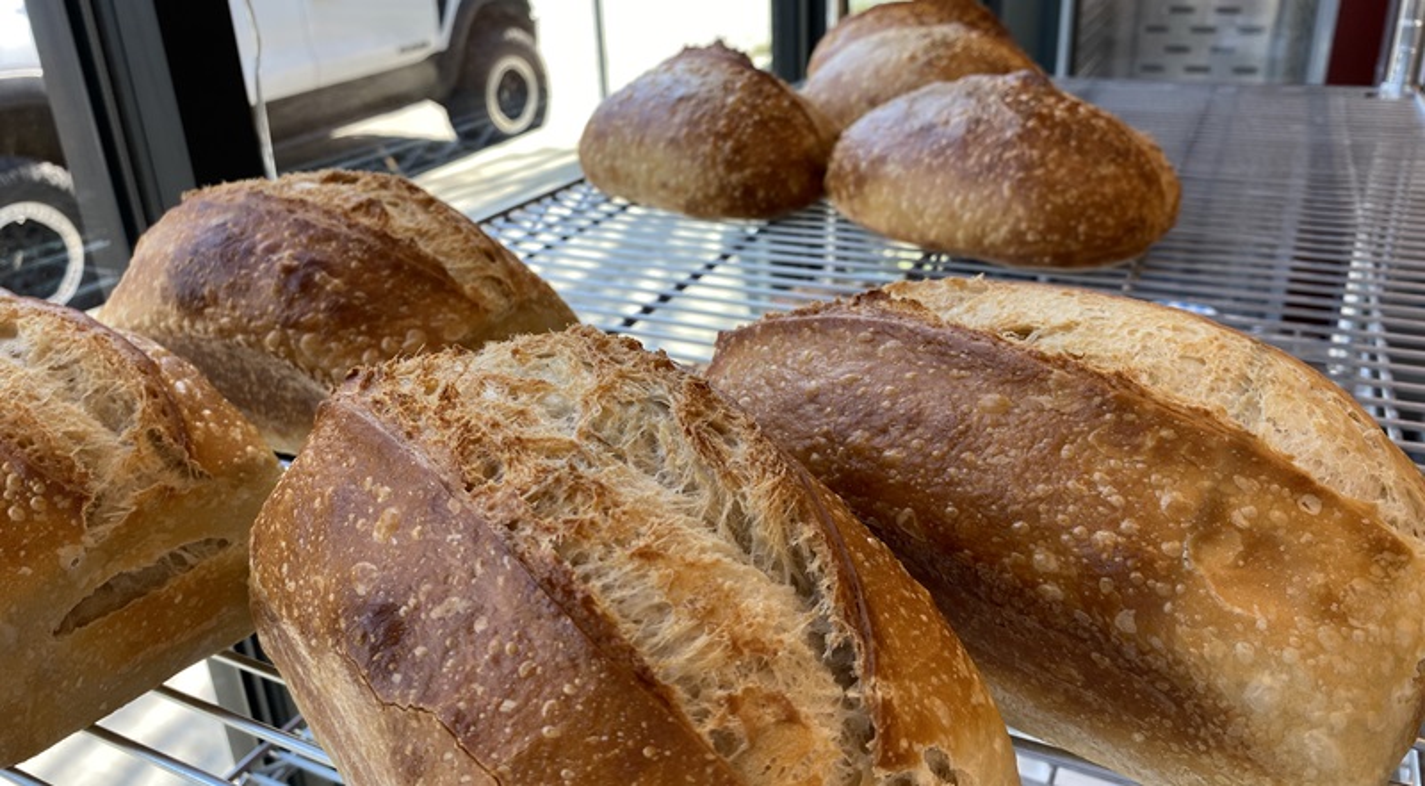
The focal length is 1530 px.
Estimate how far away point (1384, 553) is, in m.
0.582
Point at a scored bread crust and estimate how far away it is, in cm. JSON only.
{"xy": [317, 286], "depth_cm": 73.7}
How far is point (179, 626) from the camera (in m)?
0.644
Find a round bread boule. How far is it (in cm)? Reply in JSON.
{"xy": [1005, 175], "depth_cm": 92.8}
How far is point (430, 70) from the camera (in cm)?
120.9
